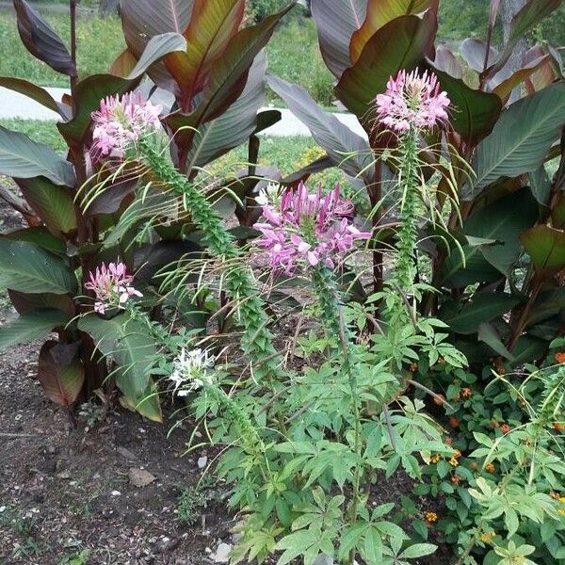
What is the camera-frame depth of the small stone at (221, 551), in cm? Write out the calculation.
Edges: (221, 542), (221, 563)
True size across the view ≈ 6.8 cm
Apparent size = 563 - 542 = 21 px
Focal length ≈ 640 px
Distance from the camera = focal length × true size / apparent size = 640 × 6.8 / 21 = 207.2 cm
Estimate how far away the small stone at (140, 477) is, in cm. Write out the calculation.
Edges: (128, 477), (155, 477)
True size across the view ≈ 9.7 cm
Apparent size = 155 - 128 = 27 px
Distance from the camera = focal length × true size / apparent size = 640 × 9.7 / 27 = 229.9 cm
